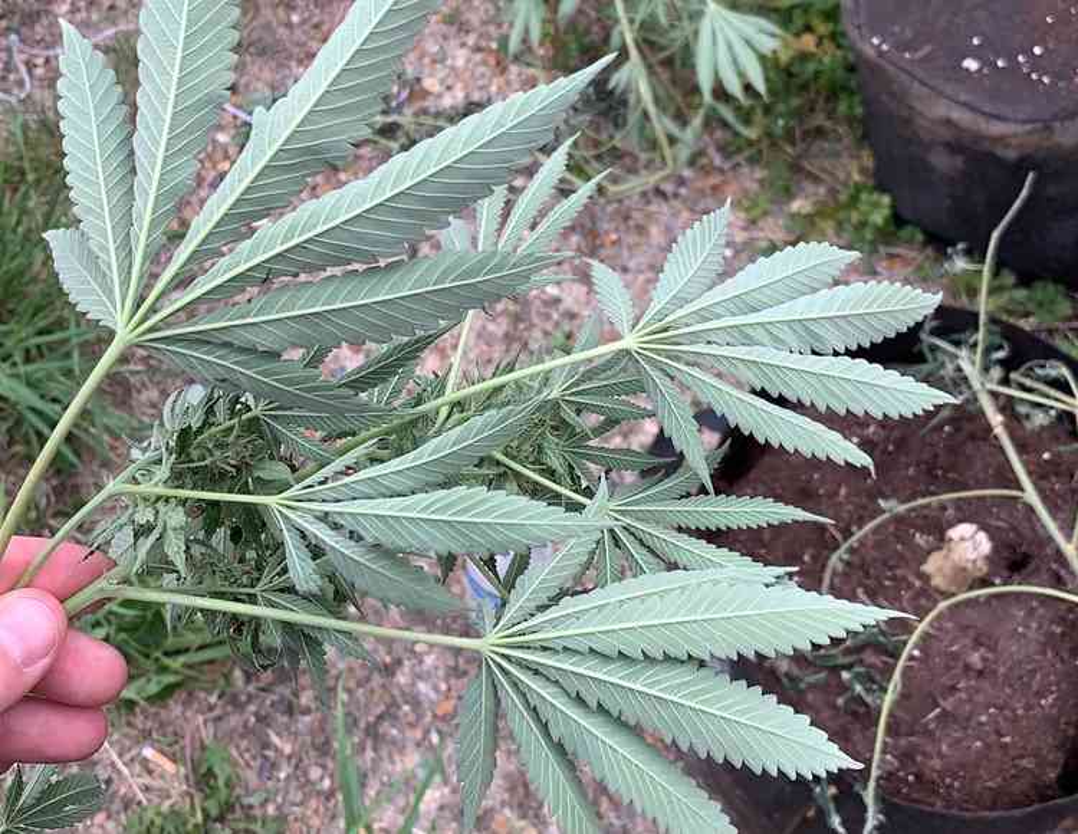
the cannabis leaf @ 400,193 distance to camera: 39.8 centimeters
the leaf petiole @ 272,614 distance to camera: 42.1 centimeters
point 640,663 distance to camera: 41.6 centimeters
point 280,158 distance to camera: 40.4 centimeters
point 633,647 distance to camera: 41.1 centimeters
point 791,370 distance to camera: 44.1 centimeters
